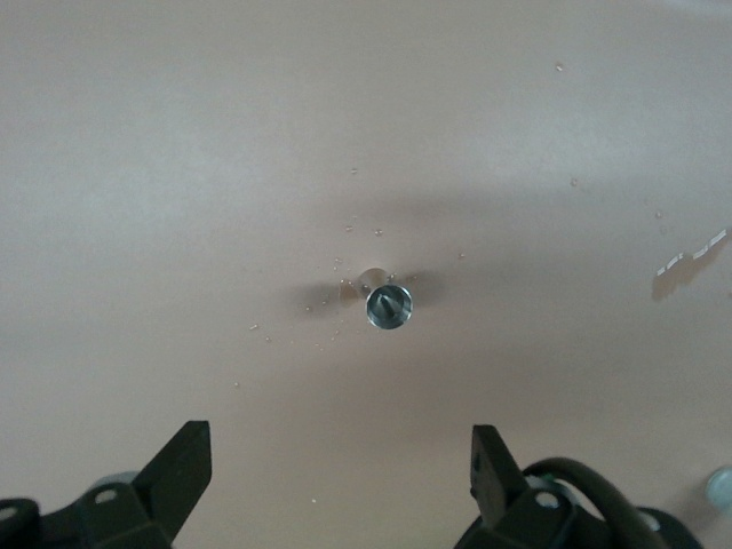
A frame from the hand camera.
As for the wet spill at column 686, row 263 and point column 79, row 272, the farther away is the wet spill at column 686, row 263.
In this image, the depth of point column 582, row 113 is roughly 559 millimeters.
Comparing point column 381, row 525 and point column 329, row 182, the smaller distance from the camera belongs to point column 329, row 182.
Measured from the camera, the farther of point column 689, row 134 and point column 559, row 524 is point column 689, row 134.
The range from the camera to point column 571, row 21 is 535 millimeters.
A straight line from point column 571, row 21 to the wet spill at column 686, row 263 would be 365 millimeters long.
